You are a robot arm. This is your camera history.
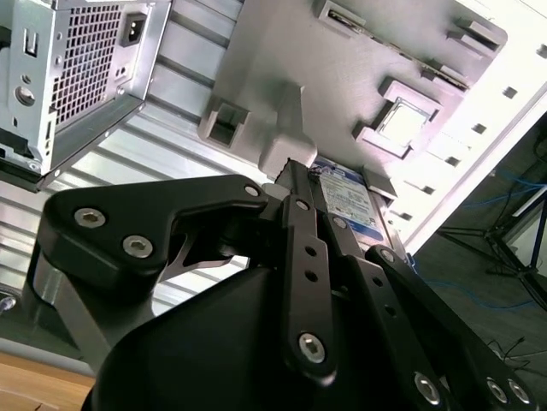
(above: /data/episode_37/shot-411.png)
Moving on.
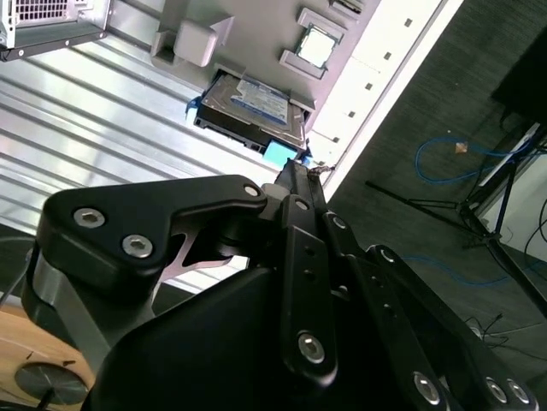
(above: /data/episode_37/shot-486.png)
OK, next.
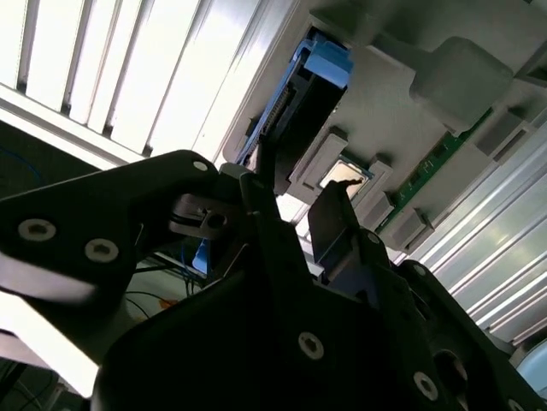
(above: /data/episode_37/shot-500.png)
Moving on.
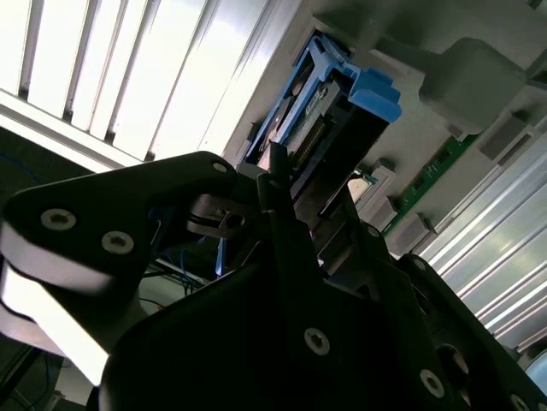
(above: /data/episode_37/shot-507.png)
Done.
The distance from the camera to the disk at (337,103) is 131 millimeters.
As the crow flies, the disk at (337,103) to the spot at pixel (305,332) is 93 millimeters.
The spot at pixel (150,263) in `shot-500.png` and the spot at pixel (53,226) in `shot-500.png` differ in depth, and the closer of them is the spot at pixel (53,226) in `shot-500.png`.
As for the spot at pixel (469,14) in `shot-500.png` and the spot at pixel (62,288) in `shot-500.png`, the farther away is the spot at pixel (469,14) in `shot-500.png`.
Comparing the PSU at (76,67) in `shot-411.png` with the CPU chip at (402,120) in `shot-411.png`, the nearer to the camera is the PSU.
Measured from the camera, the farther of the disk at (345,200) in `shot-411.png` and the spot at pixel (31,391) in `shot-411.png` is the spot at pixel (31,391) in `shot-411.png`.
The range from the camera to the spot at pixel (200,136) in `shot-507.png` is 302 millimeters.
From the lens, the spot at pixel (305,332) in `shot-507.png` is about 66 millimeters away.
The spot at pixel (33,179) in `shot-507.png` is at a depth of 1309 millimeters.
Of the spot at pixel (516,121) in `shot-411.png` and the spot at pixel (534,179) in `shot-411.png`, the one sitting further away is the spot at pixel (534,179) in `shot-411.png`.
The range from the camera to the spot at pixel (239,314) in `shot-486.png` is 73 millimeters.
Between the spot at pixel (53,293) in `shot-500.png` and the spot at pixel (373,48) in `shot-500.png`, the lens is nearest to the spot at pixel (53,293) in `shot-500.png`.
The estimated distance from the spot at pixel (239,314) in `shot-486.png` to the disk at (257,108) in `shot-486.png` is 284 millimeters.
